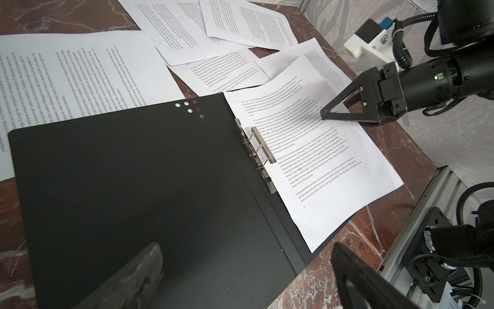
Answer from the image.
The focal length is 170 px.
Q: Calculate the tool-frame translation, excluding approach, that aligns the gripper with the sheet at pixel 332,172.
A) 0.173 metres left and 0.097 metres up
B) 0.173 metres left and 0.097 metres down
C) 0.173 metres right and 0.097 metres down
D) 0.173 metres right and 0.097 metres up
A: C) 0.173 metres right and 0.097 metres down
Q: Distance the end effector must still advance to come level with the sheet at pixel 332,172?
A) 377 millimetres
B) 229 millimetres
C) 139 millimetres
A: B) 229 millimetres
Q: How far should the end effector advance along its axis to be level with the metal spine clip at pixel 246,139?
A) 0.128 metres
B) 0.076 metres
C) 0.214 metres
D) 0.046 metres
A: C) 0.214 metres
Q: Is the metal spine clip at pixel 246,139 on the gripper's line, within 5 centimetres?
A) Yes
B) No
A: A) Yes
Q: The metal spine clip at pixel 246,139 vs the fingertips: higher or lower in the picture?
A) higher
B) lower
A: A) higher
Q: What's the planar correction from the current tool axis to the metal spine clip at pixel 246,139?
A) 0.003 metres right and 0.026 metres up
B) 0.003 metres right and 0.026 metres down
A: B) 0.003 metres right and 0.026 metres down
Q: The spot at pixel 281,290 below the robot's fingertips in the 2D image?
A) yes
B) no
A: A) yes
